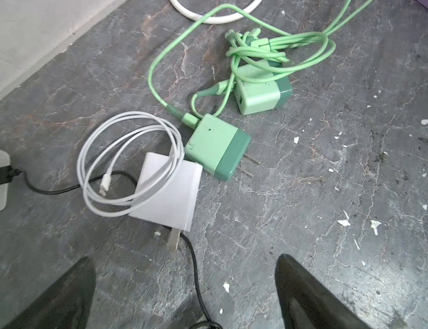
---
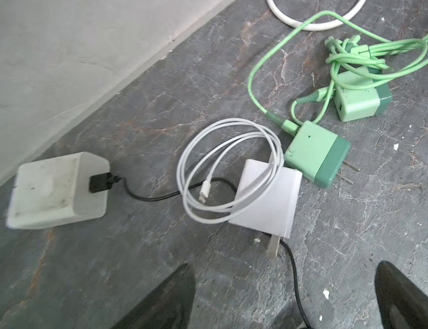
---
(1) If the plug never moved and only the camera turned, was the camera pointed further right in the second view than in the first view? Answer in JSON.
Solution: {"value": "no"}
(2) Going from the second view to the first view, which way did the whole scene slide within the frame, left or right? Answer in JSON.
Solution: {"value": "left"}
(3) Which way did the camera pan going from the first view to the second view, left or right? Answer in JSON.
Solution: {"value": "left"}
